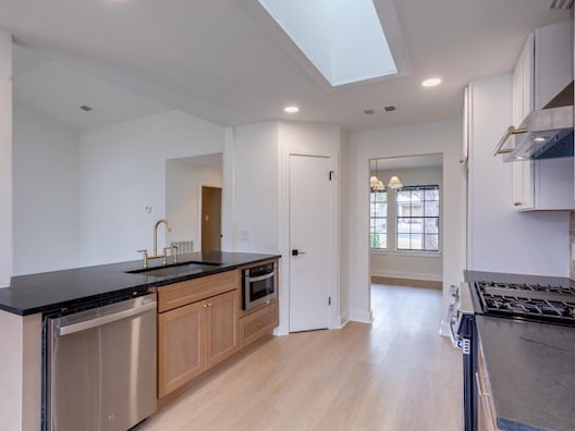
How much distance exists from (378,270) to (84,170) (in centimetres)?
672

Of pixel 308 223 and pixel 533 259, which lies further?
pixel 308 223

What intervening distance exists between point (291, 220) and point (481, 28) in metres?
2.40

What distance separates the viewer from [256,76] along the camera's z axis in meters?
2.54

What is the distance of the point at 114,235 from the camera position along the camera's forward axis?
5.78 metres

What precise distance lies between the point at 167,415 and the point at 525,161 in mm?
2832

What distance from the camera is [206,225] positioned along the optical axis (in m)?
6.43

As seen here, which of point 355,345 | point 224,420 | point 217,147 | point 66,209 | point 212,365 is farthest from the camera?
point 66,209

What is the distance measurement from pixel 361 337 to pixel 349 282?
2.74ft

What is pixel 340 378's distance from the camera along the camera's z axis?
2695mm

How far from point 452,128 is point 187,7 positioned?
10.5 feet

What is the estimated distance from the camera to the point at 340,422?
211cm

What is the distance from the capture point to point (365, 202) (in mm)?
4266

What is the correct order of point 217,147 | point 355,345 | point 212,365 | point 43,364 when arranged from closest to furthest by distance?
point 43,364, point 212,365, point 355,345, point 217,147

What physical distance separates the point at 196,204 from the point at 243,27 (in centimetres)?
424

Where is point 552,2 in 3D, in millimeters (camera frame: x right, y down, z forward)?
(1347, -1086, 1706)

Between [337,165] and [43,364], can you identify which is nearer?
[43,364]

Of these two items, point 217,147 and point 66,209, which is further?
point 66,209

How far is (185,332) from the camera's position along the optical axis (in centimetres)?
231

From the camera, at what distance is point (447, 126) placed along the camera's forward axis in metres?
3.81

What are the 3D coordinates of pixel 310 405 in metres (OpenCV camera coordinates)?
(0.16, 1.37, 2.30)

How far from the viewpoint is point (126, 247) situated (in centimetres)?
562

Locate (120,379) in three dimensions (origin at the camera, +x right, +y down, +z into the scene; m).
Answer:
(-0.98, 0.95, 1.79)
